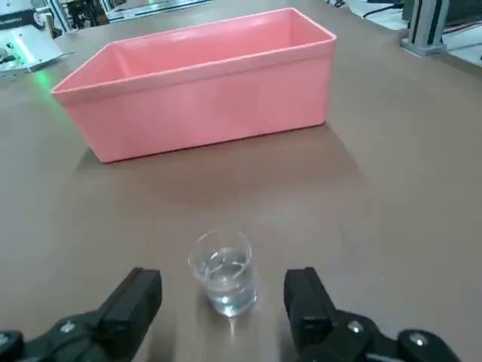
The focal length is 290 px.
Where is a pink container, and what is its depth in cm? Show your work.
Location: (204, 113)
Edges: (64, 109), (332, 61)
Apparent size = √((332 - 64)² + (109 - 61)²) = 272 px
Real size ≈ 30.2 cm
Distance = focal length × real size / apparent size = 290 × 30.2 / 272 = 32.2 cm
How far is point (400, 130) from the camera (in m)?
0.339
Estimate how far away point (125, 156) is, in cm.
37.6
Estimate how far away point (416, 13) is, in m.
0.511
